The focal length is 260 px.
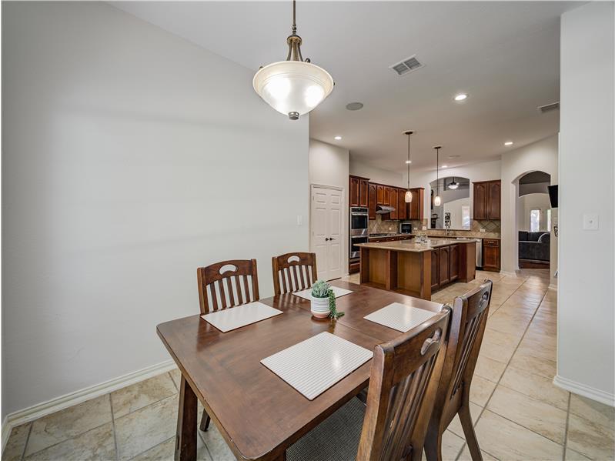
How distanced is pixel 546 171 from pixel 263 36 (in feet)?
19.4

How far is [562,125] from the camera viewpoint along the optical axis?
6.37ft

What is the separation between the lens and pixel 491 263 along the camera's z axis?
6359 mm

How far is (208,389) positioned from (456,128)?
5.07 metres

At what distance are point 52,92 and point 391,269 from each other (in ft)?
14.1

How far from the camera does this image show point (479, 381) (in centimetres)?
204

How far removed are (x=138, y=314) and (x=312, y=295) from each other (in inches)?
61.7

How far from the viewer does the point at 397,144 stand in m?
5.26

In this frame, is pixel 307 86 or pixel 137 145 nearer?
pixel 307 86

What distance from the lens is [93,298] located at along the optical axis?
73.6 inches

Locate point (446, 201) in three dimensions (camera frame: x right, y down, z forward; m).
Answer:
(5.19, -1.09, 9.59)

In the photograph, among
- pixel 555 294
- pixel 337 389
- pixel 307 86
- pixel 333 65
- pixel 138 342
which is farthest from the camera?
pixel 555 294

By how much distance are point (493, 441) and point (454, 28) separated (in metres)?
2.97

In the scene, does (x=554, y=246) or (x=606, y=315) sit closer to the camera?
(x=606, y=315)

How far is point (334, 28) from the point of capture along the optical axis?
7.02 feet

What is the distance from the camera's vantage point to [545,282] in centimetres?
527

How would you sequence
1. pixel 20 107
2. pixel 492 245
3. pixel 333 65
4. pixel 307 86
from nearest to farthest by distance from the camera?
pixel 307 86 → pixel 20 107 → pixel 333 65 → pixel 492 245

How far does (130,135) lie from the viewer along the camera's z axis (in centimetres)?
200

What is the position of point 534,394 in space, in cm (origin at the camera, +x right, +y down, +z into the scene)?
(166, 120, 188)

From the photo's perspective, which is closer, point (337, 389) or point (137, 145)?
point (337, 389)

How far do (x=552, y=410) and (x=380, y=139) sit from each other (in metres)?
4.43

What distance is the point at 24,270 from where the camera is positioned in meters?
1.64

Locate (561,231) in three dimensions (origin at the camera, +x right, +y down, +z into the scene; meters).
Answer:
(1.95, 0.01, 1.98)
